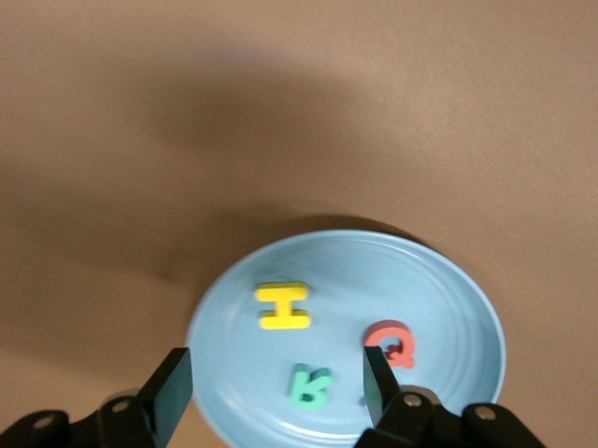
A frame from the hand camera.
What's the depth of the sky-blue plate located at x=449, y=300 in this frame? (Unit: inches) About 8.9 in.
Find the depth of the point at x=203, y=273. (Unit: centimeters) About 23.4 cm.
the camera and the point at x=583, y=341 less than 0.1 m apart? No.
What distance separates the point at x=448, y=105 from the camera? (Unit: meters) About 0.193 m.
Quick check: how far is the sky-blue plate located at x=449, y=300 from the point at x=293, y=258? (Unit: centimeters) About 10.1 cm.
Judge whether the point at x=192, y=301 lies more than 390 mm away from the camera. No.
